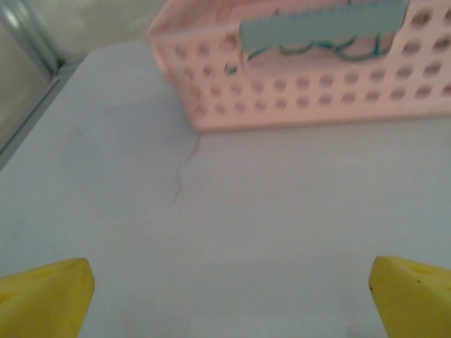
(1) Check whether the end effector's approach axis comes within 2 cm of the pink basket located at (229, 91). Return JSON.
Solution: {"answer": false}
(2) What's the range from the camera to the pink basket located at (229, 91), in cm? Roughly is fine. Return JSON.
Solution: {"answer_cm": 18}
